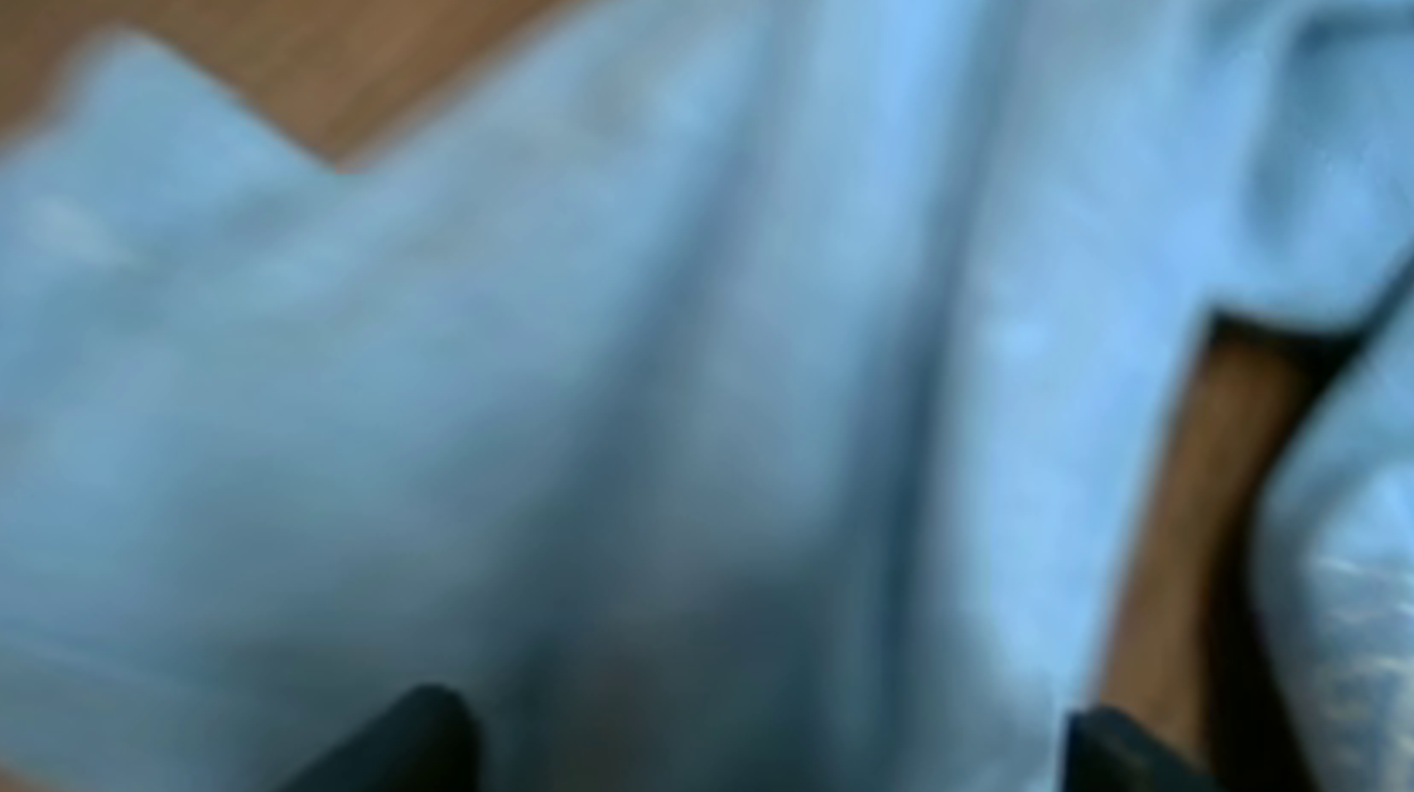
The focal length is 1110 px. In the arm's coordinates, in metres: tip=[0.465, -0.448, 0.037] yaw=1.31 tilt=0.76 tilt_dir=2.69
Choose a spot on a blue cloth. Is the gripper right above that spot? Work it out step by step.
Blue cloth: at (616, 414)
Where the gripper would land: (730, 735)
Gap right in the picture: about -0.012 m
Gap up in the picture: about 0.035 m
Picture right, in the arm's axes = (cos(yaw), sin(yaw)) = (cos(1.31), sin(1.31)) = (0.258, 0.966)
Picture up, in the arm's axes = (-sin(yaw), cos(yaw)) = (-0.966, 0.258)
Move = gap right * picture right + gap up * picture up = -0.012 * (0.258, 0.966) + 0.035 * (-0.966, 0.258) = (-0.037, -0.003) m
Goal = tip + move = (0.465, -0.448) + (-0.037, -0.003) = (0.428, -0.451) m
Distance to move = sqrt((-0.037)^2 + (-0.003)^2) = 0.037 m
Lined up (within 0.02 m)? 0.037 >= 0.02, so no
